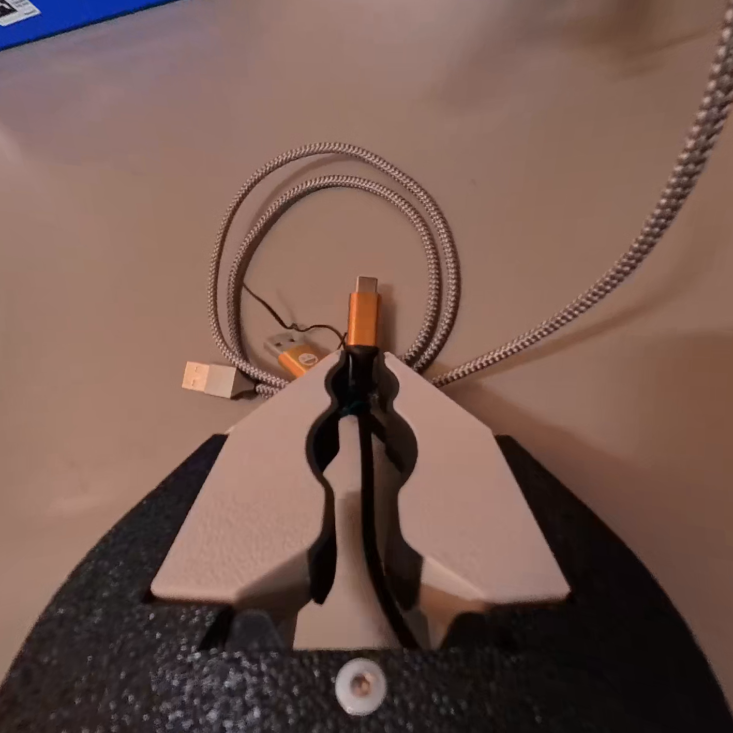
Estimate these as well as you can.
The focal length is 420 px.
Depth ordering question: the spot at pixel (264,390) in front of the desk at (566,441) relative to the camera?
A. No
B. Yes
A. No
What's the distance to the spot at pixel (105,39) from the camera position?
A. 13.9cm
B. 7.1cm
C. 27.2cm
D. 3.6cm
C. 27.2cm
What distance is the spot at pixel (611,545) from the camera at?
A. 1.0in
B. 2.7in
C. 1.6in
B. 2.7in
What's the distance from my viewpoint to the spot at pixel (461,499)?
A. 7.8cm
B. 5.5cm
A. 7.8cm
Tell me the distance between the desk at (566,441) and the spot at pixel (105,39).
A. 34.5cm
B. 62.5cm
A. 34.5cm
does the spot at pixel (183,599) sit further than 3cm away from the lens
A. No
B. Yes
B. Yes
